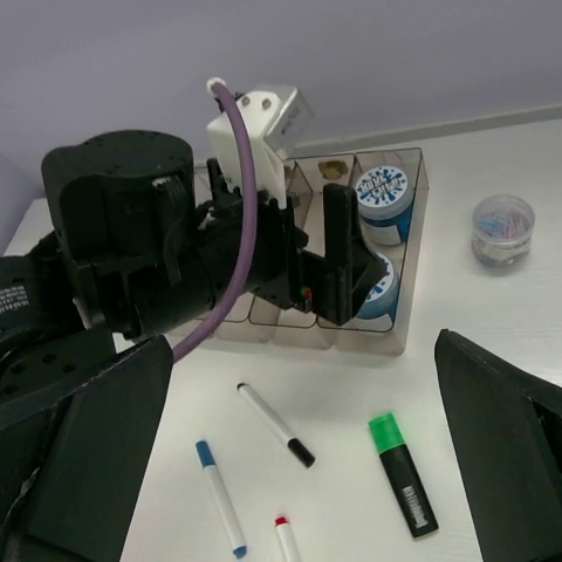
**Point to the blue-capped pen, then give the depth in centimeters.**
column 220, row 498, 45.6 cm

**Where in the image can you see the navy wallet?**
I can't answer that: there isn't a navy wallet in the photo.

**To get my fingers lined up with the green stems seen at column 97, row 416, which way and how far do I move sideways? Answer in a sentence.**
I don't see the green stems anywhere in the frame.

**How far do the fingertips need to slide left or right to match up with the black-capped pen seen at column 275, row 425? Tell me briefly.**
Something like 3.8 cm to the left.

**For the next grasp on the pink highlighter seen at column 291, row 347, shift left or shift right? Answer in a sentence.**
The camera can't see the pink highlighter from here.

